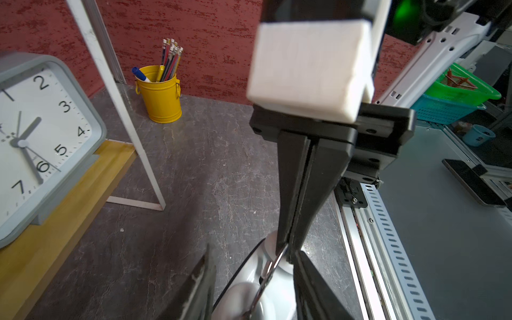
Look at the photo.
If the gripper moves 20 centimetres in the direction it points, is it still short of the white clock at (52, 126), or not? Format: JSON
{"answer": false}

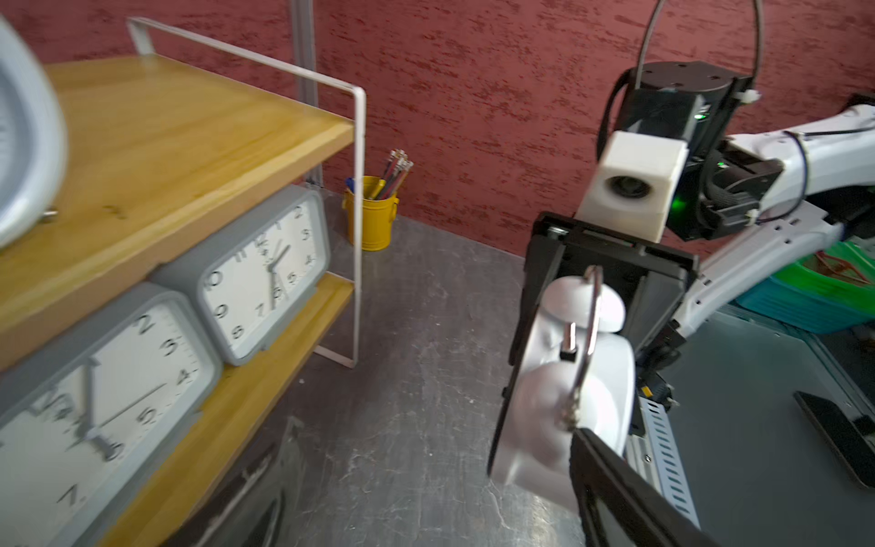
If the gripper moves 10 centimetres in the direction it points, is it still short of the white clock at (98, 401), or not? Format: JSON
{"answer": false}

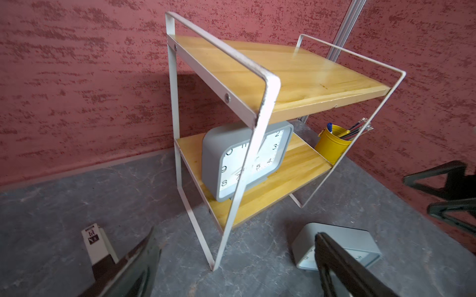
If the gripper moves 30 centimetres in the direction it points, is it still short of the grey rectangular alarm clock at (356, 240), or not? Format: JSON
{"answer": false}

